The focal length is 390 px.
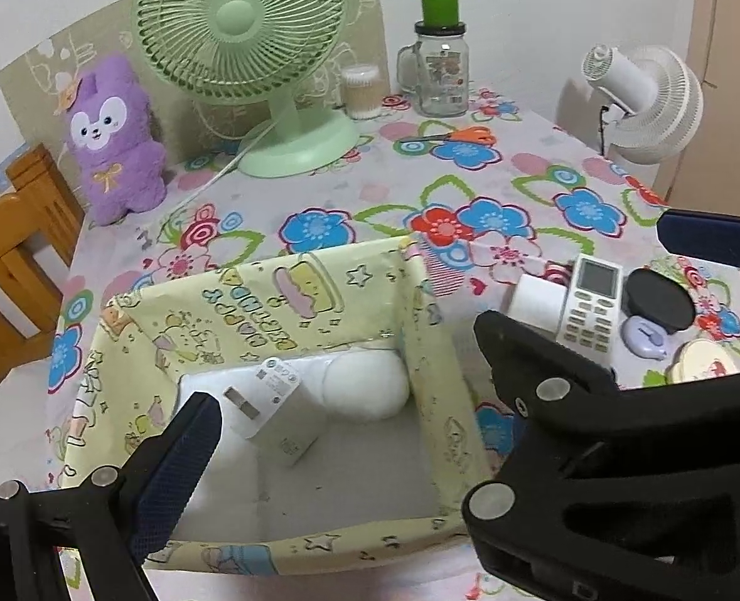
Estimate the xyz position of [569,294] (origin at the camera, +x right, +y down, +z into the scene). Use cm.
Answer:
(15.0, -0.4, 26.2)

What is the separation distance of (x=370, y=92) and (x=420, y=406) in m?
0.466

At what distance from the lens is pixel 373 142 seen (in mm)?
477

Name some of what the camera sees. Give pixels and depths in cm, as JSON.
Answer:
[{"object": "black round disc", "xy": [662, 301], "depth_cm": 25.1}, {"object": "yellow cartoon-print fabric box", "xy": [248, 304], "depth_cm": 22.0}, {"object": "white plug charger", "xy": [270, 404], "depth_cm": 19.0}, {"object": "lilac case", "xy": [646, 339], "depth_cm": 24.1}, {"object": "white remote", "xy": [590, 310], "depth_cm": 24.9}, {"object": "white cube adapter", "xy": [533, 298], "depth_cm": 26.2}]

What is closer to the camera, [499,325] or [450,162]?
[499,325]

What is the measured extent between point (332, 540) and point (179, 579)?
0.155 meters

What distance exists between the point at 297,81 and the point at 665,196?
1360mm

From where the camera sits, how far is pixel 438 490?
0.197m

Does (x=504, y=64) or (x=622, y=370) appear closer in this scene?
(x=622, y=370)

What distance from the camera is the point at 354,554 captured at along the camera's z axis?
4.38 inches

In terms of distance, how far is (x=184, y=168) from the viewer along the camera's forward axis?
50.7cm

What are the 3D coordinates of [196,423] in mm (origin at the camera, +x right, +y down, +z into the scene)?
(-47, 33, 93)

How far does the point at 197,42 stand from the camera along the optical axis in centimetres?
27.2

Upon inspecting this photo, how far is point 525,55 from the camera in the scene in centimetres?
62.3

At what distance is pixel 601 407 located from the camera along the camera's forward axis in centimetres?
5.9

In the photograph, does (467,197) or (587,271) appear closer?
(587,271)

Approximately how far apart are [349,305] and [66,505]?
187 millimetres

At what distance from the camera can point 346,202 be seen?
39.6cm
